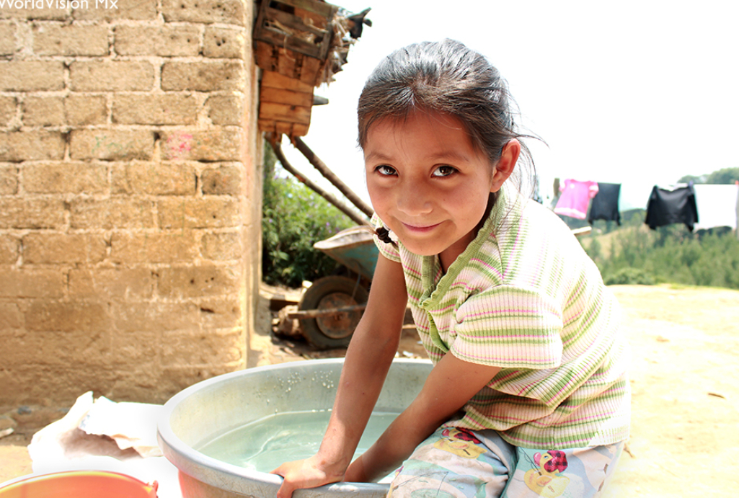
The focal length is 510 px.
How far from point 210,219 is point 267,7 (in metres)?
1.57

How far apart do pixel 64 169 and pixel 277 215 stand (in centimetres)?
574

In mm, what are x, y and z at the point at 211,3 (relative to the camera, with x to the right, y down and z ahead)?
(-772, -1198, 2488)

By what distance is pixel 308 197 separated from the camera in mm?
8935

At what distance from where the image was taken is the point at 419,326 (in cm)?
129

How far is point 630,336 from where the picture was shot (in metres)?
5.33

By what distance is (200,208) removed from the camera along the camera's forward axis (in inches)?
98.9

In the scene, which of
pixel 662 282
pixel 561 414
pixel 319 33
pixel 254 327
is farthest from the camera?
pixel 662 282

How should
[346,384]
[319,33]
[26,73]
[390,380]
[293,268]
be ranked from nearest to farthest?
[346,384], [390,380], [26,73], [319,33], [293,268]

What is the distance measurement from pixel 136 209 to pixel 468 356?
206 cm

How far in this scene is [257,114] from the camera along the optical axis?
438 cm

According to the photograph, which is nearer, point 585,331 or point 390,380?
point 585,331

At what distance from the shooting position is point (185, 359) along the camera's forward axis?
259 centimetres

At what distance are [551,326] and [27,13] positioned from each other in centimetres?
279

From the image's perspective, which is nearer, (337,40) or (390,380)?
(390,380)

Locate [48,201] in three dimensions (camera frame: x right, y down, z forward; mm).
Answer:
(-1562, -232, 2470)

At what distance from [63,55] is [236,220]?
114 centimetres

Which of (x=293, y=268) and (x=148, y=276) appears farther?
(x=293, y=268)

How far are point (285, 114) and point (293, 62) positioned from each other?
31.2 inches

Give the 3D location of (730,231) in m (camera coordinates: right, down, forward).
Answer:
(8.92, -0.43, 12.79)

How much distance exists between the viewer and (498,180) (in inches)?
40.9

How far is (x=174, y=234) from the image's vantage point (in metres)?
2.51

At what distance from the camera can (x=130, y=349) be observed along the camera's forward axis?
101 inches
